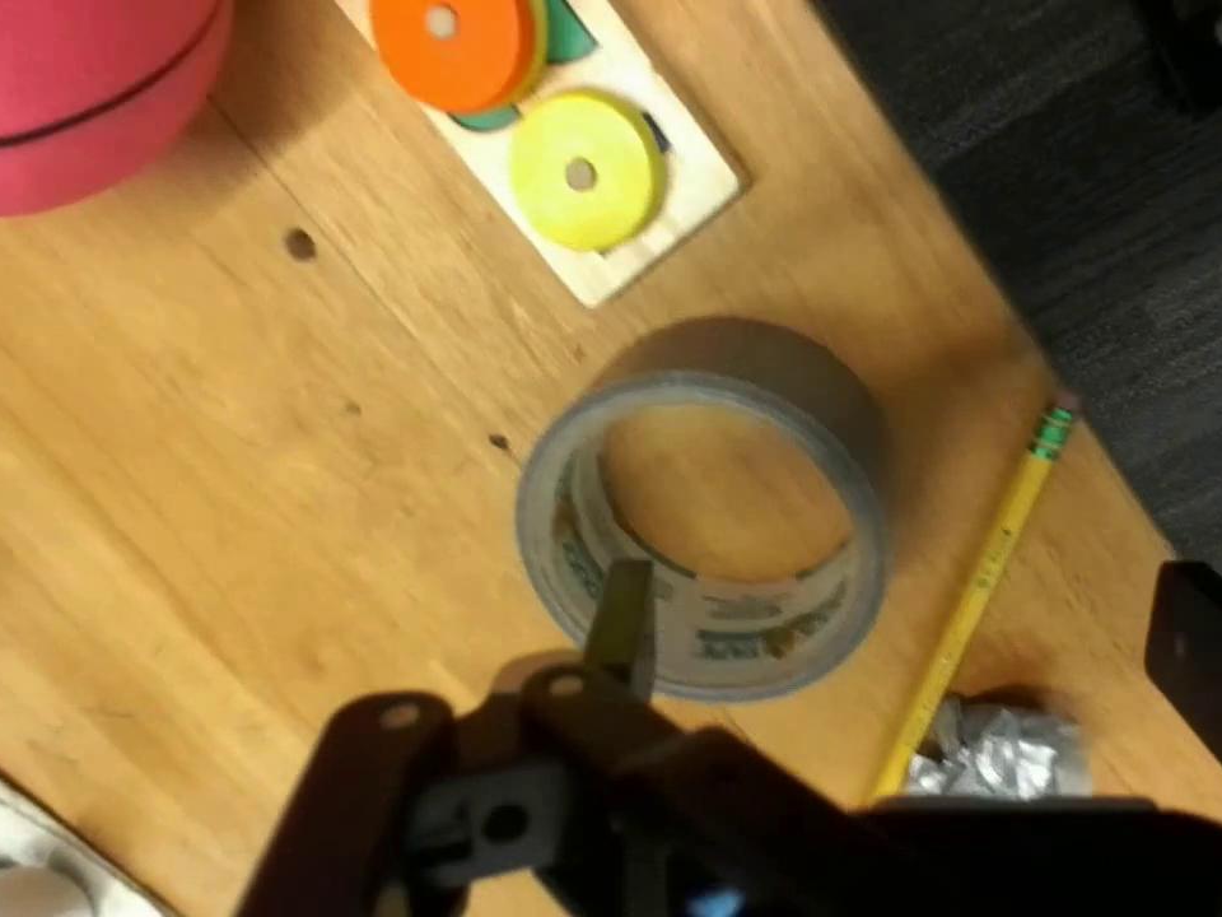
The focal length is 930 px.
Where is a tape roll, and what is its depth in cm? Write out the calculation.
Location: (756, 638)
Opposite edges: (690, 321), (712, 701)
Apparent size = √((712 − 690)² + (701 − 321)²) = 381 px
Actual size ≈ 10.0 cm
Distance from the camera = focal length × actual size / apparent size = 930 × 10.0 / 381 = 24.4 cm
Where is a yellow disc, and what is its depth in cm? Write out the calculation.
Location: (587, 157)
Opposite edges: (554, 96), (618, 242)
Apparent size = √((618 − 554)² + (242 − 96)²) = 159 px
Actual size ≈ 3.7 cm
Distance from the camera = focal length × actual size / apparent size = 930 × 3.7 / 159 = 21.6 cm
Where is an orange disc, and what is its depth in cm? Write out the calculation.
Location: (462, 46)
Opposite edges: (382, 57), (542, 57)
Apparent size = 542 − 382 = 160 px
Actual size ≈ 3.6 cm
Distance from the camera = focal length × actual size / apparent size = 930 × 3.6 / 160 = 20.9 cm
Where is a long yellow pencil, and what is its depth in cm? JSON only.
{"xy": [1062, 415], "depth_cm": 24.1}
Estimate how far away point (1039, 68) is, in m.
1.024
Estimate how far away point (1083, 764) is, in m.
0.260
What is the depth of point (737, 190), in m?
0.235
